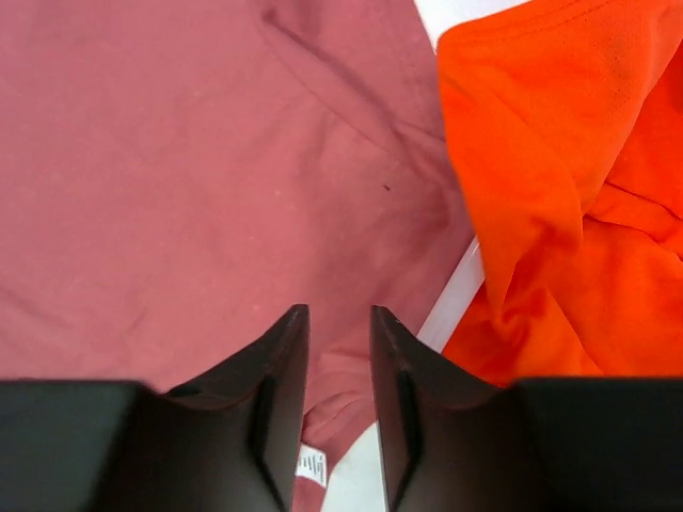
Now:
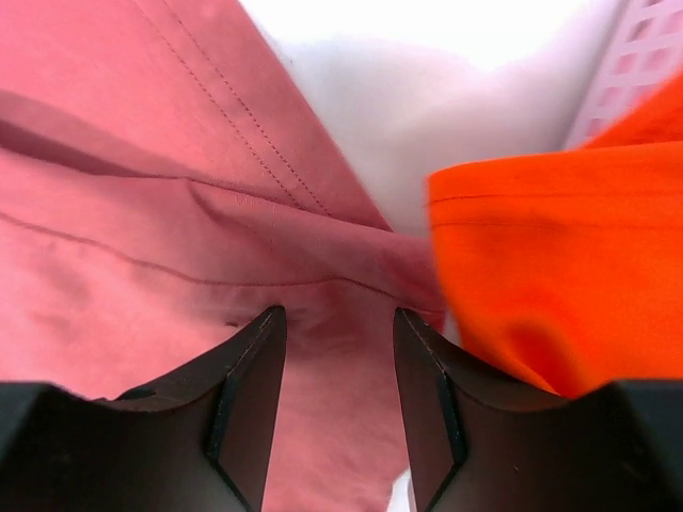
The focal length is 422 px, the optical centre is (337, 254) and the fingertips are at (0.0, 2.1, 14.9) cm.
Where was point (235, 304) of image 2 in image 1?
[388, 170]
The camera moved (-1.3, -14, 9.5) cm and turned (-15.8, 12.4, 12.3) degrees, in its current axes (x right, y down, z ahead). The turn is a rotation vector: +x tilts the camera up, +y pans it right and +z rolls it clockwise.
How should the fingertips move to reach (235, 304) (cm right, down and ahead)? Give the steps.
Match in image 1: (388, 170)
Lens distortion: small
With the camera's turn undone = (388, 170) rotated by (15.8, -12.4, -12.3) degrees = (262, 39)
Parallax in y = 39 - 304 = -265 px
Pixels from centre = 39 - 254 = -215 px
Depth = (focal length * move down - pixels from centre * move ahead) / parallax = (422 * (-14) - (-215) * 9.5) / (-265) = (-5908 - (-2042.5)) / (-265) = -3865.5 / (-265) = 14.6 cm
Right of the camera = (x - centre x) * depth / focal length = (235 - 337) * 14.6 / 422 = -3.5 cm
Down from the camera = (y - centre y) * depth / focal length = (304 - 254) * 14.6 / 422 = 1.7 cm
Offset = (right, down, depth) - fingertips = (-3.5, 1.7, 14.6) - (0.0, 2.1, 14.9) = (-3.5, -0.4, -0.3) cm
Is that point where the fingertips would close? maybe
